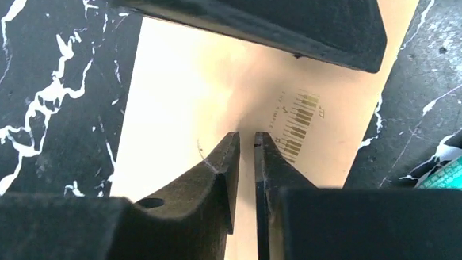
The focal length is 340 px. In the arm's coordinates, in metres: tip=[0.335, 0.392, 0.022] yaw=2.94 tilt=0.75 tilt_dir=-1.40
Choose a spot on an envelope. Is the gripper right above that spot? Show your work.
Envelope: pixel (217, 84)
Spot straight below the gripper: (249, 136)
Offset right in the image: about -0.014 m
Offset up in the image: about 0.024 m
Image right, in the arm's axes = (cos(yaw), sin(yaw)) = (cos(2.94), sin(2.94)) = (-0.980, 0.200)
Image up, in the arm's axes = (-sin(yaw), cos(yaw)) = (-0.200, -0.980)
Move = offset right * image right + offset up * image up = -0.014 * (-0.980, 0.200) + 0.024 * (-0.200, -0.980) = (0.009, -0.026) m
Target = tip + move = (0.335, 0.392) + (0.009, -0.026) = (0.344, 0.366) m
Length of the move = sqrt(0.009^2 + (-0.026)^2) = 0.028 m
Lined up (within 0.02 m)? 0.028 >= 0.02, so no
